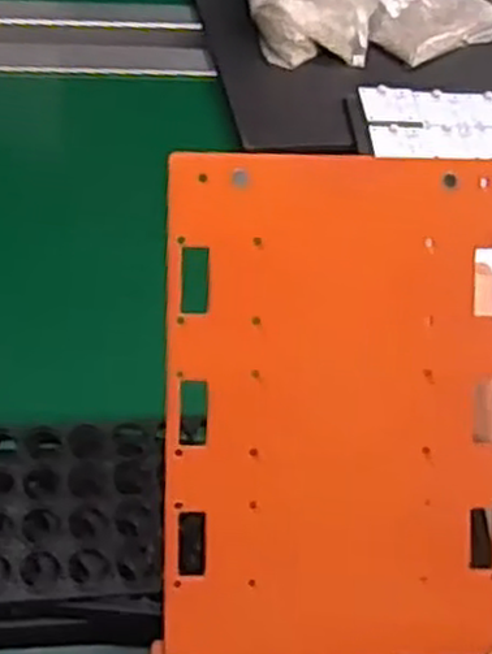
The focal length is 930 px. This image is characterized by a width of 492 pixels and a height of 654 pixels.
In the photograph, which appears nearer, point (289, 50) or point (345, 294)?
point (345, 294)

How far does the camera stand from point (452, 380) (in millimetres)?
439

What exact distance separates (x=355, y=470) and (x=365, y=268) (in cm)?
9.3

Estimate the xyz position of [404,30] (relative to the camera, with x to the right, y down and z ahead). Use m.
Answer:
(0.147, -0.277, 0.862)

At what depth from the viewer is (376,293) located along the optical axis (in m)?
0.433

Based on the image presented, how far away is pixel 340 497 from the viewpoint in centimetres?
44.0

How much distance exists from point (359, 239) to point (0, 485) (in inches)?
8.94

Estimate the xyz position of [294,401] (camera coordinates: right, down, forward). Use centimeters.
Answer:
(2.2, 3.3, 43.2)

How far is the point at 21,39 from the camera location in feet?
2.770

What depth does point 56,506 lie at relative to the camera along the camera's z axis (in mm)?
487

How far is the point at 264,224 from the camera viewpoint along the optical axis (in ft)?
1.376

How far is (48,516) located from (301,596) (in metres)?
0.136

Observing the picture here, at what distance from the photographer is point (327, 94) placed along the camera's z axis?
2.650ft

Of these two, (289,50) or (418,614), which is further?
(289,50)

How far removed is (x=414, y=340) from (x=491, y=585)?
0.394 ft

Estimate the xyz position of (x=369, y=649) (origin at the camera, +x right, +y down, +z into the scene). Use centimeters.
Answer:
(5.7, 14.9, 45.1)

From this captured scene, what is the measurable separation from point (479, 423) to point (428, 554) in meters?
0.066

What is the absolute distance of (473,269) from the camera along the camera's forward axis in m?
0.433

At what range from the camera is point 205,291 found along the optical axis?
0.418 m

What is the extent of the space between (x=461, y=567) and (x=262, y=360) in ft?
0.442
